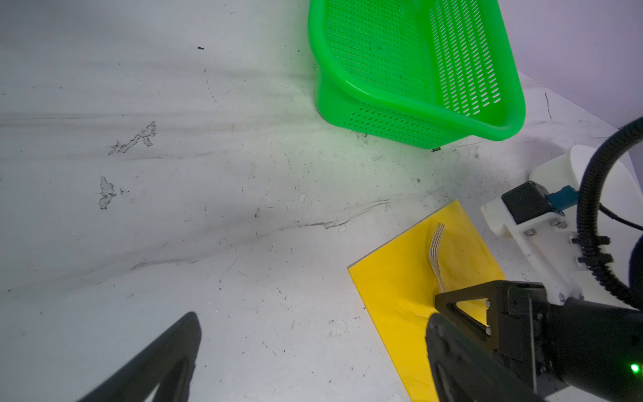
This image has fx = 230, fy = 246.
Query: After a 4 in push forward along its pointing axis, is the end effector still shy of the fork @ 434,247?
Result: Yes.
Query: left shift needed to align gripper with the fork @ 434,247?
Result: No.
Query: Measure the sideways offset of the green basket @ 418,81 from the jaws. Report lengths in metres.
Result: 0.171 right
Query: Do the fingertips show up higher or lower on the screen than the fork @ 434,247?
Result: Lower.
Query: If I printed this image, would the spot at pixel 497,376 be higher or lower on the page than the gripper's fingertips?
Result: Lower.
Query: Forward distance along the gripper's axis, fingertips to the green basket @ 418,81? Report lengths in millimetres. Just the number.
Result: 342
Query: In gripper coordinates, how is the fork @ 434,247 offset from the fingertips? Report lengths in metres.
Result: 0.151 right, 0.091 down, 0.164 forward
